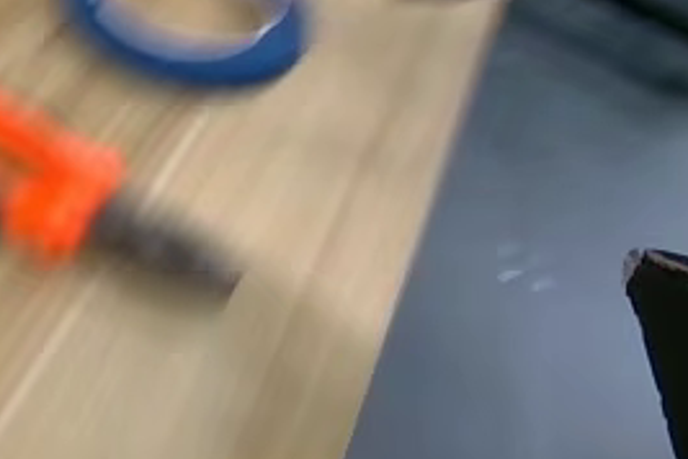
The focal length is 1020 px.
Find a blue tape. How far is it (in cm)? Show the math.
Position in the image: (240, 63)
Endpoints: (65, 6), (305, 6)
Apparent size = 305 - 65 = 240 px
Actual size: about 10.9 cm
Distance from the camera = focal length * actual size / apparent size = 1020 * 10.9 / 240 = 46.3 cm
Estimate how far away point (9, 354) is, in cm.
31.4
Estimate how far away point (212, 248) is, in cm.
35.5
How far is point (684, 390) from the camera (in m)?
0.096
